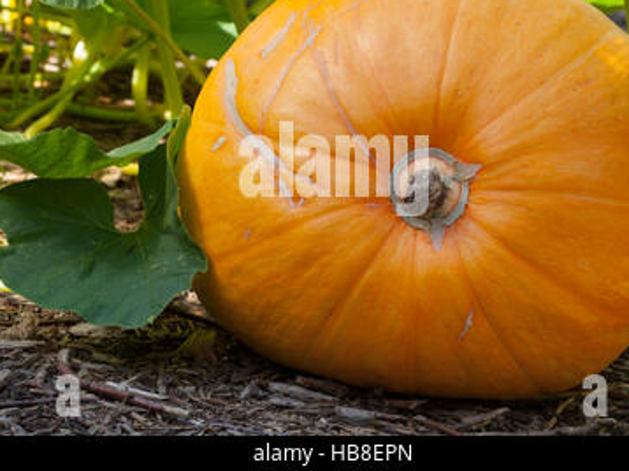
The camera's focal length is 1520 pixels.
Q1. Distance between the pumpkin @ x=484, y=171 and the hairy green stem @ x=157, y=32 please
A1. roughly 0.41 m

Q2. is the pumpkin stem @ x=431, y=190 thinner than 0.045 m across
Reply YES or NO.
A2. NO

Q3. What is the distance between the camera and the pumpkin stem @ x=431, y=190?
A3. roughly 1.16 m

Q4. Identify the one closer to the camera: the pumpkin @ x=484, y=171 or the hairy green stem @ x=157, y=32.
A4. the pumpkin

